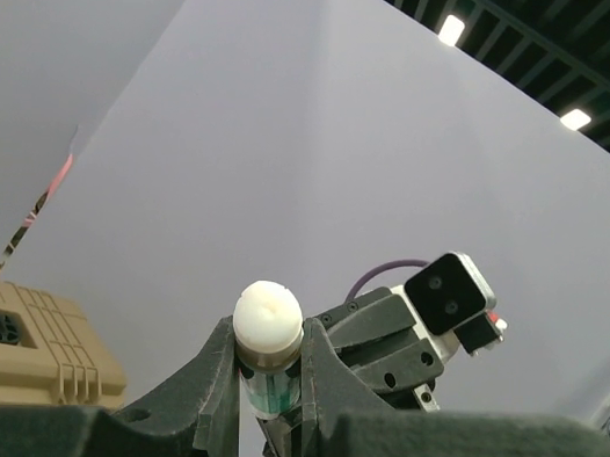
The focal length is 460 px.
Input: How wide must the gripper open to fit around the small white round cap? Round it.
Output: 2 centimetres
